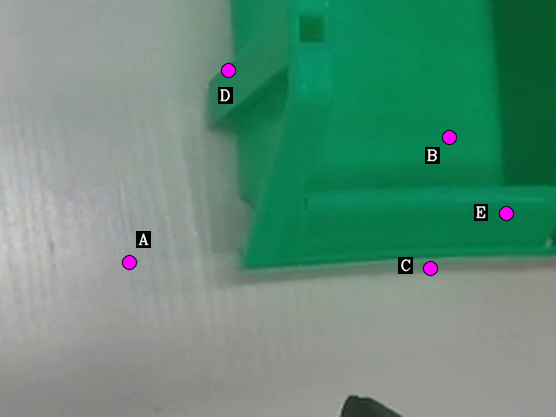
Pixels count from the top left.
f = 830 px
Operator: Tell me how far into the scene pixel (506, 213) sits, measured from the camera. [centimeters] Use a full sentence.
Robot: Pixel (506, 213) is at a depth of 26.8 cm.
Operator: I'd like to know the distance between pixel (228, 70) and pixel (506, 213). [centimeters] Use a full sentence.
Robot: The direct distance between pixel (228, 70) and pixel (506, 213) works out to 9.6 cm.
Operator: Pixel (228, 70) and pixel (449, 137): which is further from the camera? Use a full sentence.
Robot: In this photo, of pixel (228, 70) and pixel (449, 137), the more distant one is pixel (449, 137).
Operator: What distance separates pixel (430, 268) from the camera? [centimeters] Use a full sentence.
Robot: The estimated depth of pixel (430, 268) from the camera is 30.7 cm.
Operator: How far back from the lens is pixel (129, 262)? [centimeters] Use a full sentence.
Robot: The estimated depth of pixel (129, 262) from the camera is 26.8 cm.
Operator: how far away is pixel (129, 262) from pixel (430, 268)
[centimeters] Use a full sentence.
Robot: In the real scene, pixel (430, 268) and pixel (129, 262) are separated by 10.9 cm, point to point.
